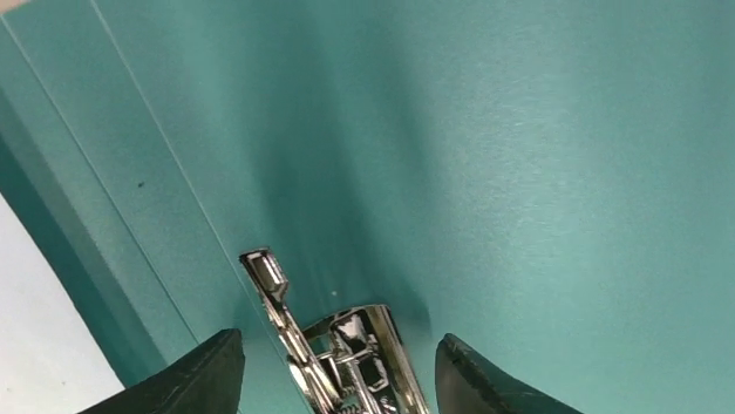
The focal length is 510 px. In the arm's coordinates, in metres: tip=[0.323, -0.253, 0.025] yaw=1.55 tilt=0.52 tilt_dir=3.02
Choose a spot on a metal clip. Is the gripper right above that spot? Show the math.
Metal clip: pixel (348, 358)
Where the gripper would land: (333, 339)
Error right in the picture ≈ 0.004 m
Error up in the picture ≈ -0.007 m
Picture right, in the arm's axes = (cos(yaw), sin(yaw)) = (cos(1.55), sin(1.55)) = (0.021, 1.000)
Picture up, in the arm's axes = (-sin(yaw), cos(yaw)) = (-1.000, 0.021)
Move = error right · picture right + error up · picture up = 0.004 · (0.021, 1.000) + (-0.007) · (-1.000, 0.021) = (0.007, 0.004) m
Goal = tip + move = (0.323, -0.253) + (0.007, 0.004) = (0.330, -0.249) m
Length of the move = √(0.007² + 0.004²) = 0.008 m
Lined up (within 0.02 m)? 0.008 < 0.02, so yes
